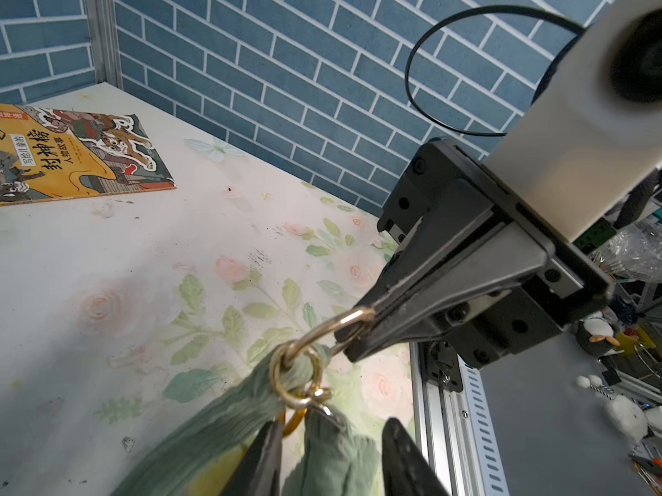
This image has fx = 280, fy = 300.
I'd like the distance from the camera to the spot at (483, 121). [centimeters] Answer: 56.1 cm.
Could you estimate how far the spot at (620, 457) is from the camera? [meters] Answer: 0.462 m.
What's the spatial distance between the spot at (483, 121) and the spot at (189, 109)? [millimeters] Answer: 621 mm.
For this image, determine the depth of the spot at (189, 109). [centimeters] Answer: 63.7 cm.
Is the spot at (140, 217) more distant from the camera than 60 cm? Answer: No.
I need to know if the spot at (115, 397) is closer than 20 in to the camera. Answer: Yes.
